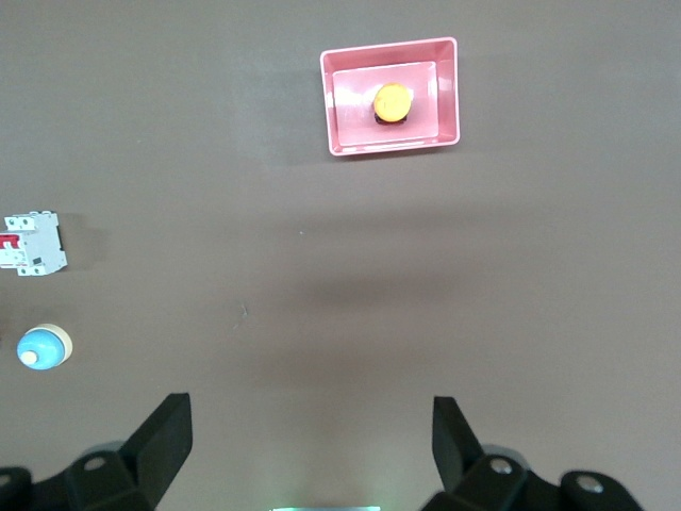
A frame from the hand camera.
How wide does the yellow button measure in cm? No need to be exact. I'd estimate 4 centimetres.
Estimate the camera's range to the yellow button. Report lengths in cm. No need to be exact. It's about 43 centimetres away.
